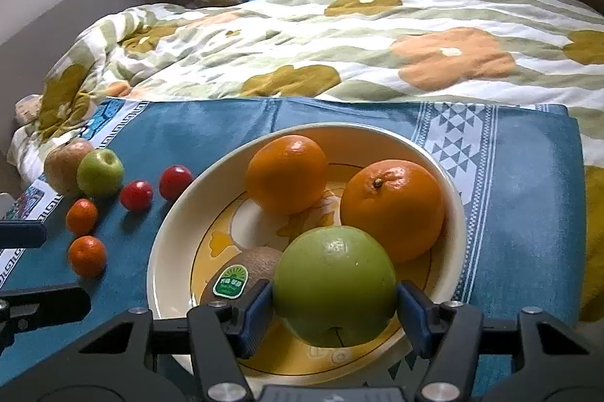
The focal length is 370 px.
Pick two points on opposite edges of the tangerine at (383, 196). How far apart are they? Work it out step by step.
Actual size ≈ 5.8 cm
Edges: (354, 174), (438, 236)
Apparent size = √((438 - 354)² + (236 - 174)²) = 104 px
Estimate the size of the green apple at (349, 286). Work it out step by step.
Actual size ≈ 4.5 cm
Edges: (273, 286), (396, 286)
Apparent size = 396 - 273 = 123 px
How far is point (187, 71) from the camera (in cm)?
102.3
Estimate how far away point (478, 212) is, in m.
0.230
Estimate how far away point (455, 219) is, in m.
0.192
